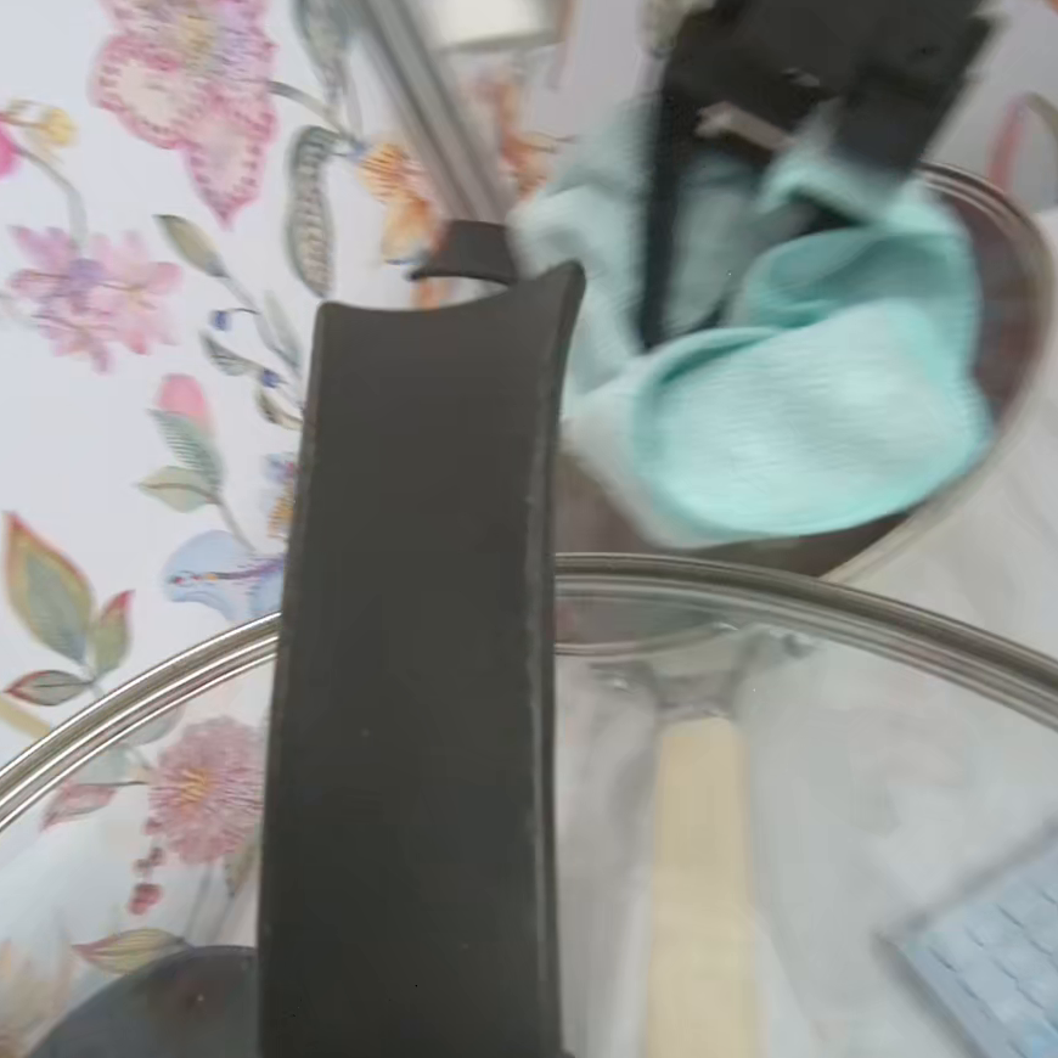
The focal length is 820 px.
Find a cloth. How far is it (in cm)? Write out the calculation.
Pixel: (788, 423)
Endpoints: (719, 158), (815, 531)
Size in pixels = √((815 - 719)² + (531 - 158)²) = 385 px
True size ≈ 9.1 cm
Depth = focal length · true size / size in pixels = 820 · 9.1 / 385 = 19.4 cm
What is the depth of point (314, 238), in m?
0.57
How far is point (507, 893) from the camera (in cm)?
7.6
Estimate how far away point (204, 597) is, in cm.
53.0
